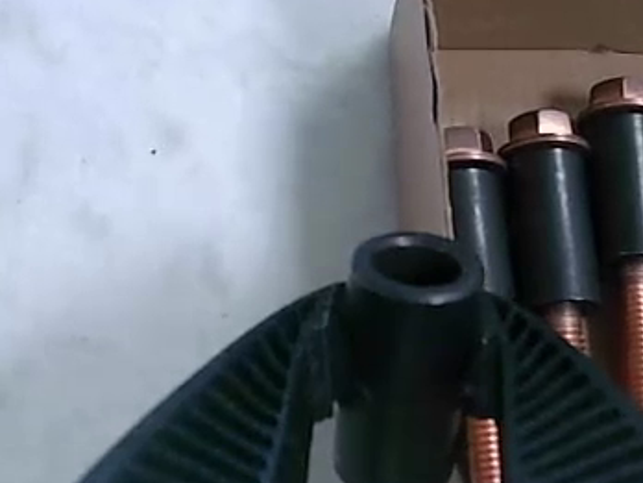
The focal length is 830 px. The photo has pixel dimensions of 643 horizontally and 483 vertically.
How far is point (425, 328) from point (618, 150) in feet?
0.297

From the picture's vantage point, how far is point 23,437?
6.72 inches

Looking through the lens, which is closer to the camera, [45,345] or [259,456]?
[259,456]

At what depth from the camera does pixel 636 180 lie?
178 mm

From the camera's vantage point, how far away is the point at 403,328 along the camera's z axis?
0.116m

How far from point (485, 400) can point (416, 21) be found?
0.262 feet

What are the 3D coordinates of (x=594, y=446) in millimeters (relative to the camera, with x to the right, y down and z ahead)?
(30, 23, 92)

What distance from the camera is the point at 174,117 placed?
19.6cm

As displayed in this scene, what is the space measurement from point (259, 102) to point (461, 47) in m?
0.053

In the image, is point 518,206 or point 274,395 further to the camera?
point 518,206

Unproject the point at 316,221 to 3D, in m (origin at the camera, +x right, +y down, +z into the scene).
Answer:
(-0.001, -0.005, 0.189)

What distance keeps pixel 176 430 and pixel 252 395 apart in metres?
0.011

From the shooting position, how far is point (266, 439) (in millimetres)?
100

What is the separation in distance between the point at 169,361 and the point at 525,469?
10.1 centimetres

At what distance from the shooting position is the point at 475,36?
203 millimetres

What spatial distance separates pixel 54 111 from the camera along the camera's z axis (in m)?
0.195

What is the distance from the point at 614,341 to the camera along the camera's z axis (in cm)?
17.9

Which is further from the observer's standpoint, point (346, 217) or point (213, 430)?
point (346, 217)

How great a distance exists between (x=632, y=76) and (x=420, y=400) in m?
0.126

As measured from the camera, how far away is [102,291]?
0.181m

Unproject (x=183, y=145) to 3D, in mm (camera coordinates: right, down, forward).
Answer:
(-31, -22, 194)
